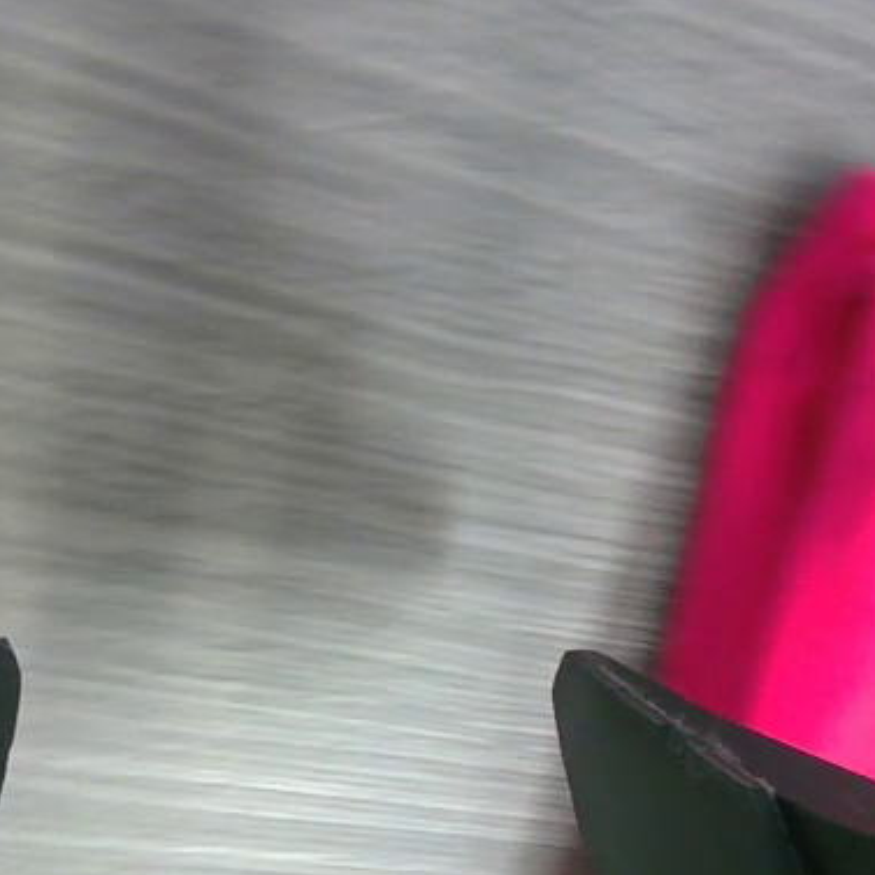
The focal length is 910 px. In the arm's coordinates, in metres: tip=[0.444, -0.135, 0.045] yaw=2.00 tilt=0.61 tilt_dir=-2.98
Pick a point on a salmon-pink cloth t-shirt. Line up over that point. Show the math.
Salmon-pink cloth t-shirt: at (862, 616)
Spot straight below the gripper: (268, 607)
Error right in the picture ≈ 0.104 m
Error up in the picture ≈ 0.004 m
Picture right, in the arm's axes = (cos(yaw), sin(yaw)) = (cos(2.00), sin(2.00)) = (-0.416, 0.909)
Picture up, in the arm's axes = (-sin(yaw), cos(yaw)) = (-0.909, -0.416)
Move = error right × picture right + error up × picture up = 0.104 × (-0.416, 0.909) + 0.004 × (-0.909, -0.416) = (-0.047, 0.093) m
Target = tip + move = (0.444, -0.135) + (-0.047, 0.093) = (0.397, -0.042) m
Distance to move = √((-0.047)² + 0.093²) = 0.104 m
Lined up already (within 0.02 m)? 0.104 ≥ 0.02, so no
